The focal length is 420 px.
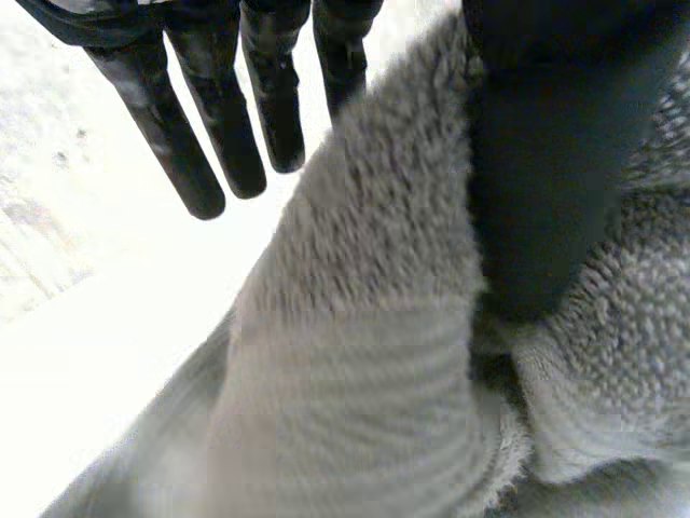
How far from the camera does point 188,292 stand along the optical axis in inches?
14.83

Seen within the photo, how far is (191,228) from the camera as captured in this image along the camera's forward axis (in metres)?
0.596

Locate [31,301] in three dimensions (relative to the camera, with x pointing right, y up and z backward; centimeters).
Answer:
(-39.8, -4.9, -53.1)

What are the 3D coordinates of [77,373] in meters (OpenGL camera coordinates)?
(-0.203, -0.084, -0.317)

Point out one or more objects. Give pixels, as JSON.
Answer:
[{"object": "grey towel", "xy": [367, 357]}]

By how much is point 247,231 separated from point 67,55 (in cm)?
34.3

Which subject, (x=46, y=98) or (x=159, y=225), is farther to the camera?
(x=159, y=225)

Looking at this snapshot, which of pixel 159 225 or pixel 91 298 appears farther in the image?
pixel 159 225

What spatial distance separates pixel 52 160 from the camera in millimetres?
533

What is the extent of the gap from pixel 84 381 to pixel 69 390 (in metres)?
0.011

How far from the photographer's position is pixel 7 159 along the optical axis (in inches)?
19.80

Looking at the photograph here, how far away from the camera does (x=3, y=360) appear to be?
40.6 cm

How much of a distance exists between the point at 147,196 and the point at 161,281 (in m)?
0.236

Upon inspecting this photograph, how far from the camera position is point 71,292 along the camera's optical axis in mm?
538

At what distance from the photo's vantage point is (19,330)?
475mm

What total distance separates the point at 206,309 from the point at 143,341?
0.053 m

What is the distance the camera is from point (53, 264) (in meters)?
0.543

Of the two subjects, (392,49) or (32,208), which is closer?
(32,208)
